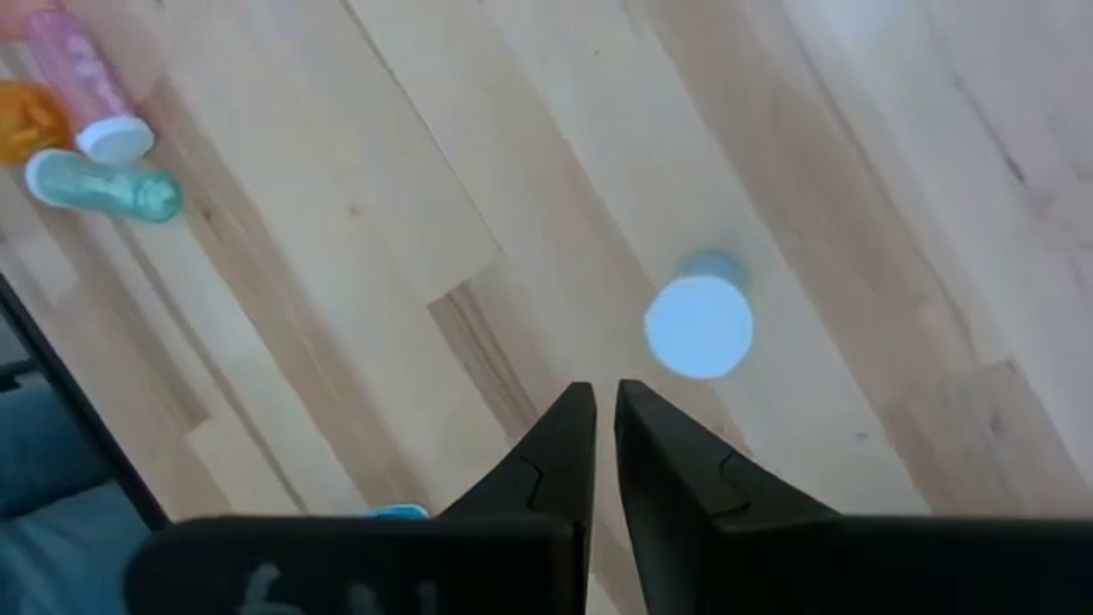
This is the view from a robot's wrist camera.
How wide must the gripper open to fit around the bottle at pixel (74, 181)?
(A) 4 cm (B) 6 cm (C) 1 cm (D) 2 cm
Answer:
(D) 2 cm
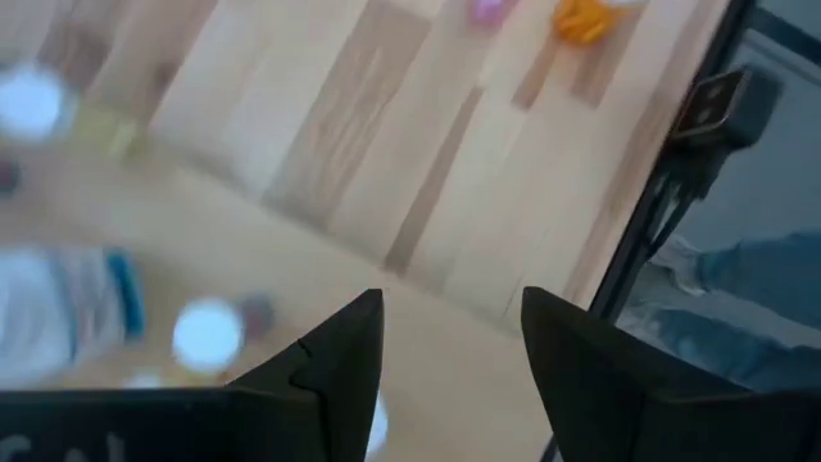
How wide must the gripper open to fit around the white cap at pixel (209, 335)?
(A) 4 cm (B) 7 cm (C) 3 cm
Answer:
(C) 3 cm
